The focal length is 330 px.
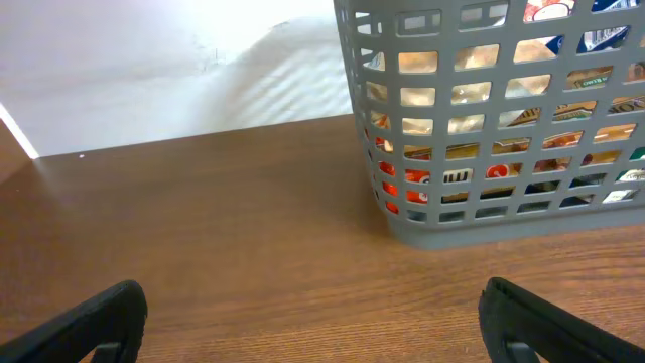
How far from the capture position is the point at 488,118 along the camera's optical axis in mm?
219

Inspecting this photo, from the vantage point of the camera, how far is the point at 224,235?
37.9cm

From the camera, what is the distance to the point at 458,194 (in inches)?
10.79

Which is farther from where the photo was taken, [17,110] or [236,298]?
[17,110]

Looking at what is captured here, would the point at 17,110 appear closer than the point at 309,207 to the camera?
No

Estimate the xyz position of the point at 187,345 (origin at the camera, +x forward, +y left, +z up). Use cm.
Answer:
(27.0, 11.3, -13.5)

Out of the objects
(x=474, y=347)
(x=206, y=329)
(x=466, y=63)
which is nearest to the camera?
(x=466, y=63)

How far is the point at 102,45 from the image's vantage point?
0.538 m

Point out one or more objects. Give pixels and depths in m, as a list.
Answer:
- white wall [151, 61]: 0.555 m

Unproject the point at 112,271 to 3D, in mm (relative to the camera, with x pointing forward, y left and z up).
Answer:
(352, 229, -97)

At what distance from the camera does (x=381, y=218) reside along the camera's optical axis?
370mm

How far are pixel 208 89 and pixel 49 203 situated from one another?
11.92 inches

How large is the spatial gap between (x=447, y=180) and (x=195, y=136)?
511 mm

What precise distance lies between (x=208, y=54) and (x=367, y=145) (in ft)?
1.289

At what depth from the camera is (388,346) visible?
248mm

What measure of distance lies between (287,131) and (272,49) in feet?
0.459

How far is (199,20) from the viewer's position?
52.3 centimetres

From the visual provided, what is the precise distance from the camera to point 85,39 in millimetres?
533
